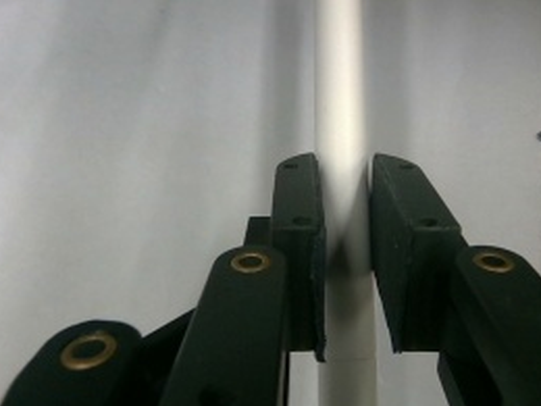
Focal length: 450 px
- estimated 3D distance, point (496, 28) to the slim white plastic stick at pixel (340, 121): 3.6 inches
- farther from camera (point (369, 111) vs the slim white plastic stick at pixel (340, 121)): point (369, 111)
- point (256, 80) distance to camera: 6.2 inches
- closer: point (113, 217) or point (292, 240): point (292, 240)
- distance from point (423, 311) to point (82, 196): 4.4 inches
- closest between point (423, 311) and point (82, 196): point (423, 311)
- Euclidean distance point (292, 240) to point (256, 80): 3.6 inches
